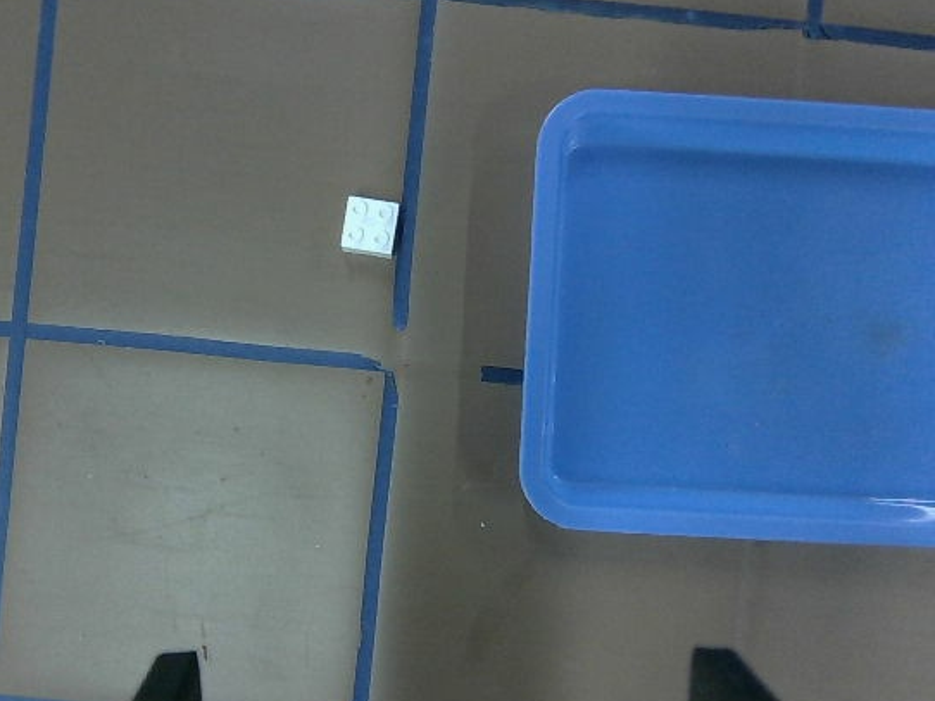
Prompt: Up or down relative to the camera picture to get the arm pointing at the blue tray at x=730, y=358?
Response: up

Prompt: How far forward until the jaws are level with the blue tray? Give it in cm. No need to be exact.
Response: 36 cm

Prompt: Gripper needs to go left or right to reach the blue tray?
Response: right

